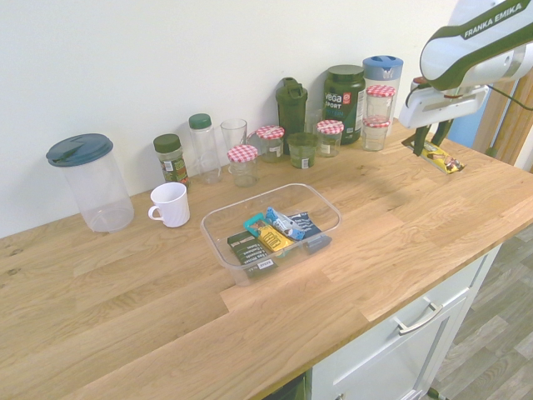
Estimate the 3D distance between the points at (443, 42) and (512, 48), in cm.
10.4
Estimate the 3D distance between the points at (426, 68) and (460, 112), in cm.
24.3
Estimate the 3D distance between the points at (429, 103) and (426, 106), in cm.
0.6
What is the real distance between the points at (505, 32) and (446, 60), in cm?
9.3
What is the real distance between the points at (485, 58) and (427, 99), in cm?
20.3
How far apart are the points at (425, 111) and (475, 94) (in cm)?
12.6
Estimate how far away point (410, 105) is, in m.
0.676
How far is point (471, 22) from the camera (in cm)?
46.6
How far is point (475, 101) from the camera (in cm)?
71.7
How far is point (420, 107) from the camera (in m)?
0.675
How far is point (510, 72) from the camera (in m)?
0.531
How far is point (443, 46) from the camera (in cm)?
51.2
